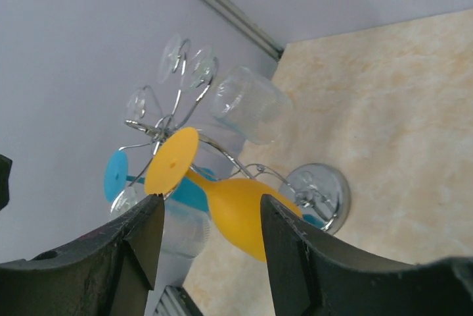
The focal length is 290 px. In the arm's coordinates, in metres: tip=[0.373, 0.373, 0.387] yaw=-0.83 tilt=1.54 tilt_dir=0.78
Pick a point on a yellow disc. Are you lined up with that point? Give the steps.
Yellow disc: at (173, 158)
Where the gripper would land if lowered vertically: (440, 298)
Gap right in the picture ~ -0.085 m
Gap up in the picture ~ 0.090 m
Picture right, in the arm's axes = (cos(yaw), sin(yaw)) = (cos(-0.83), sin(-0.83)) = (0.675, -0.738)
Picture up, in the arm's axes = (-sin(yaw), cos(yaw)) = (0.738, 0.675)
Move = gap right * picture right + gap up * picture up = -0.085 * (0.675, -0.738) + 0.090 * (0.738, 0.675) = (0.009, 0.123) m
Goal = tip + move = (0.373, 0.373) + (0.009, 0.123) = (0.382, 0.496) m
Length of the move = sqrt(0.009**2 + 0.123**2) = 0.123 m
Lined up (within 0.02 m)? 0.123 >= 0.02, so no
